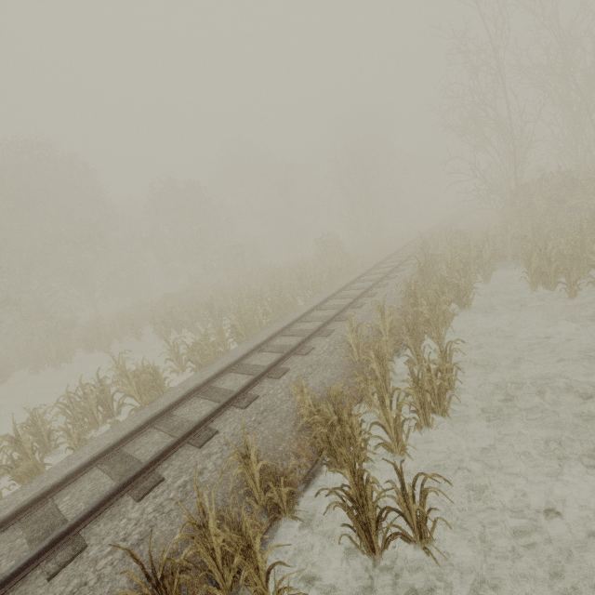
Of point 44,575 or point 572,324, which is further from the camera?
point 572,324

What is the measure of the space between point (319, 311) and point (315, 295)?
467cm

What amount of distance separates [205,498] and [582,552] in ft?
14.9

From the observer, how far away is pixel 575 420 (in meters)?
5.19

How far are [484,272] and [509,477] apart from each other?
29.8 ft

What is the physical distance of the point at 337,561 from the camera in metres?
4.21

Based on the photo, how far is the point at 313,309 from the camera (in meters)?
12.3

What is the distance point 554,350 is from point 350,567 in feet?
21.7

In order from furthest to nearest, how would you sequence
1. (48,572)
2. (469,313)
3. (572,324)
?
(469,313) > (572,324) > (48,572)

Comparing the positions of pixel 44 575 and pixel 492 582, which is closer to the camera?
pixel 492 582

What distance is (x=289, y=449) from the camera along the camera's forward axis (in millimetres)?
5492

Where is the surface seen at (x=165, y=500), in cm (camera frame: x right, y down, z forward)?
(-215, 329, 482)

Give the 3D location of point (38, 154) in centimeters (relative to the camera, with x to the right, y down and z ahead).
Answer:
(-1836, -1012, 2109)

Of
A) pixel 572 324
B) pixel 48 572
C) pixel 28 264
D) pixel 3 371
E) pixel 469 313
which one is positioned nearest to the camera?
pixel 48 572

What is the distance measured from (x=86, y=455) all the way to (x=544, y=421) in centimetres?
947

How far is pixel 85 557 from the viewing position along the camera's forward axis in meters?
4.15

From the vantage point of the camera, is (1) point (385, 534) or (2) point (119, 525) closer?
(1) point (385, 534)

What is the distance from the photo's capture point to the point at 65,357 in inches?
714

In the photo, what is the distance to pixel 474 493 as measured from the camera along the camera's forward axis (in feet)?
14.9

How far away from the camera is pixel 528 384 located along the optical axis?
6.32 meters

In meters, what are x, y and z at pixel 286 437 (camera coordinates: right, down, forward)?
(-0.20, 2.68, 5.69)
